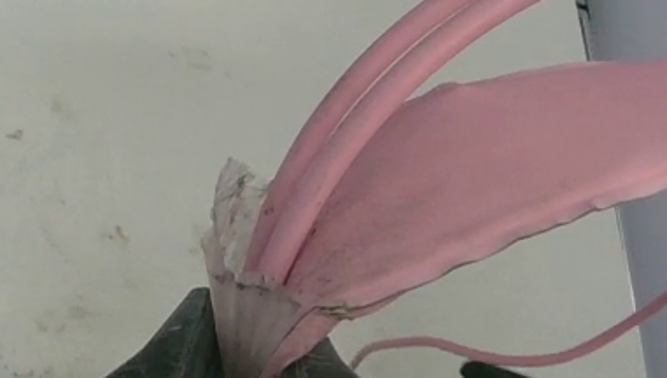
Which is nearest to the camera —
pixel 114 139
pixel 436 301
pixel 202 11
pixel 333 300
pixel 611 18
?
pixel 333 300

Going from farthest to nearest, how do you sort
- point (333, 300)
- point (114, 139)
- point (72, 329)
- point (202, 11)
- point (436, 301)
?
point (436, 301) > point (202, 11) > point (114, 139) > point (72, 329) > point (333, 300)

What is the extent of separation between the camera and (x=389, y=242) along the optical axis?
0.368 feet

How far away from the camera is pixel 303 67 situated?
25.84 inches

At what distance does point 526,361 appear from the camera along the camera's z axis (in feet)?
2.36

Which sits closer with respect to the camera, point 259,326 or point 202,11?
point 259,326

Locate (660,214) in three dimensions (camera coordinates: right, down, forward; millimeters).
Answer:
(372, 30, 889)

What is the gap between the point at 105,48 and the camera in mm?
550

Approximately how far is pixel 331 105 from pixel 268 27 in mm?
538

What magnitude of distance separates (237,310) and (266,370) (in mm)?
13

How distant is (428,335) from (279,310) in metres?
0.57

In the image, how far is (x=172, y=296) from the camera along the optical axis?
0.53 m

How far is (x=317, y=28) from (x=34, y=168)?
0.29 meters

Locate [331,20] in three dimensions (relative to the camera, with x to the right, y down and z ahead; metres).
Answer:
(-0.003, -0.151, 0.689)

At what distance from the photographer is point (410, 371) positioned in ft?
2.10

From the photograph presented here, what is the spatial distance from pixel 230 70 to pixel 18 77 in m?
0.17

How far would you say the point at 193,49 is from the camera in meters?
0.59

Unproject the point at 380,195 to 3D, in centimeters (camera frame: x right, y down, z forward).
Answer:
(0.7, 0.1, 11.9)

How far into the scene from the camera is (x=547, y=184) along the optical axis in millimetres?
114

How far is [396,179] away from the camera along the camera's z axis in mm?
120

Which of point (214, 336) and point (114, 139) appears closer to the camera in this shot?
point (214, 336)

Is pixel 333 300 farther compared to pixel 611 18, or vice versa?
pixel 611 18
